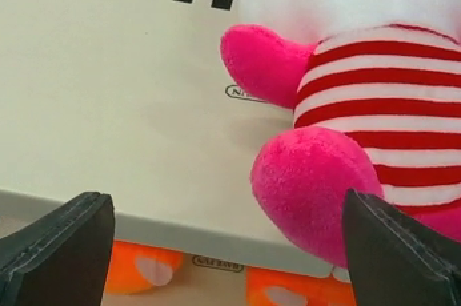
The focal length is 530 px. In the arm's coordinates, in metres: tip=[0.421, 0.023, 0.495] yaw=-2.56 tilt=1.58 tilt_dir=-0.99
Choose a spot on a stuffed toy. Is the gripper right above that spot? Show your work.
Stuffed toy: at (385, 31)
Where the gripper would land: (204, 295)
Offset right in the image ≈ 0.065 m
Offset up in the image ≈ 0.078 m
Image right, in the arm's axes = (cos(yaw), sin(yaw)) = (cos(-2.56), sin(-2.56)) = (-0.836, -0.549)
Image up, in the arm's axes = (-sin(yaw), cos(yaw)) = (0.549, -0.836)
Move = offset right · image right + offset up · image up = 0.065 · (-0.836, -0.549) + 0.078 · (0.549, -0.836) = (-0.012, -0.101) m
Goal = tip + move = (0.421, 0.023) + (-0.012, -0.101) = (0.409, -0.078) m
Length of the move = √((-0.012)² + (-0.101)²) = 0.102 m
Lined up (within 0.02 m)? 0.102 ≥ 0.02, so no
